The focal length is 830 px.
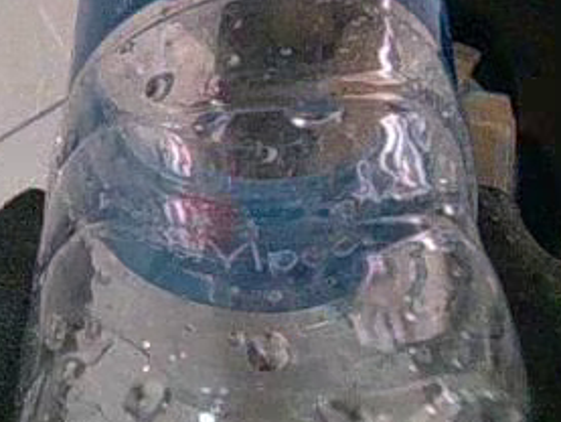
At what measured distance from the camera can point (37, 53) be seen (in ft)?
2.16

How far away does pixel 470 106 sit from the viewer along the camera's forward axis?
63.5 centimetres

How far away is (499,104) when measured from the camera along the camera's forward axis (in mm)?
628

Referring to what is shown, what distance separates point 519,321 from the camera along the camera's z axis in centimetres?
8.0

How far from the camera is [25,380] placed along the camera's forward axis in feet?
0.22

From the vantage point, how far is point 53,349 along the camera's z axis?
68 millimetres

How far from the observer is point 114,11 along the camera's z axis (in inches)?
3.98

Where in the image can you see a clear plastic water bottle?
(266, 260)

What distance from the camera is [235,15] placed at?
91 mm
